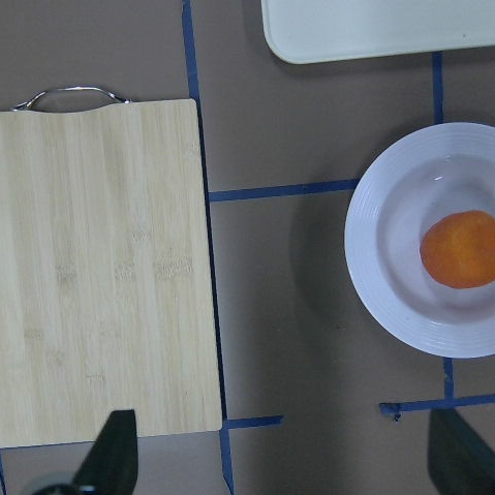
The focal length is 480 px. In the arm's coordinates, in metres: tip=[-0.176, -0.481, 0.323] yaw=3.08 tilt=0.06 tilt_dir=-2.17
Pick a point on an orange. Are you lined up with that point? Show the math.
Orange: at (464, 248)
Going straight down, the gripper lands at: (245, 287)
Offset right in the image: about 0.197 m
Offset up in the image: about 0.039 m
Image right, in the arm's axes = (cos(yaw), sin(yaw)) = (cos(3.08), sin(3.08)) = (-0.998, 0.062)
Image up, in the arm's axes = (-sin(yaw), cos(yaw)) = (-0.062, -0.998)
Move = offset right * image right + offset up * image up = 0.197 * (-0.998, 0.062) + 0.039 * (-0.062, -0.998) = (-0.199, -0.027) m
Goal = tip + move = (-0.176, -0.481) + (-0.199, -0.027) = (-0.375, -0.508) m
Length of the move = sqrt((-0.199)^2 + (-0.027)^2) = 0.201 m
Lined up (within 0.02 m)? 0.201 >= 0.02, so no
